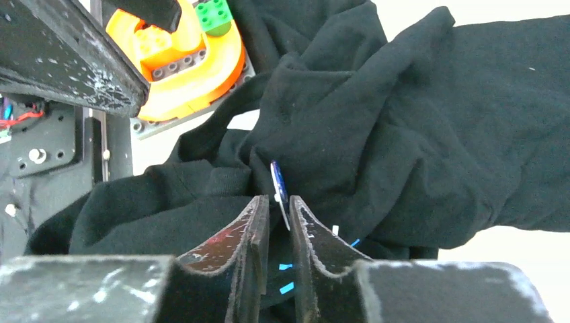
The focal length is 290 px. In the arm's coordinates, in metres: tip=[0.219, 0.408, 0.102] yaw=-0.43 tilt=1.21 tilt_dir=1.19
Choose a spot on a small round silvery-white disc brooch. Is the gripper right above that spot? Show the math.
Small round silvery-white disc brooch: pixel (277, 183)
Spot straight below the gripper: (279, 205)
Gap right in the picture ≈ -0.001 m
Gap up in the picture ≈ 0.013 m
Picture right, in the arm's axes = (cos(yaw), sin(yaw)) = (cos(-0.43), sin(-0.43)) = (0.909, -0.417)
Picture up, in the arm's axes = (-sin(yaw), cos(yaw)) = (0.417, 0.909)
Move = gap right × picture right + gap up × picture up = -0.001 × (0.909, -0.417) + 0.013 × (0.417, 0.909) = (0.005, 0.012) m
New position = tip + move = (0.219, 0.408) + (0.005, 0.012) = (0.224, 0.420) m
Length of the move = √(0.005² + 0.012²) = 0.013 m
Lined up (within 0.02 m)? 0.013 < 0.02, so yes
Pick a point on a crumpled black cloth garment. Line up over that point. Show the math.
Crumpled black cloth garment: pixel (403, 134)
Spot straight below the gripper: (279, 205)
Gap right in the picture ≈ 0.077 m
Gap up in the picture ≈ 0.048 m
Picture right, in the arm's axes = (cos(yaw), sin(yaw)) = (cos(-0.43), sin(-0.43)) = (0.909, -0.417)
Picture up, in the arm's axes = (-sin(yaw), cos(yaw)) = (0.417, 0.909)
Move = gap right × picture right + gap up × picture up = 0.077 × (0.909, -0.417) + 0.048 × (0.417, 0.909) = (0.090, 0.012) m
New position = tip + move = (0.219, 0.408) + (0.090, 0.012) = (0.309, 0.420) m
Length of the move = √(0.090² + 0.012²) = 0.091 m
Lined up before the move (within 0.02 m)? 0.091 ≥ 0.02, so no
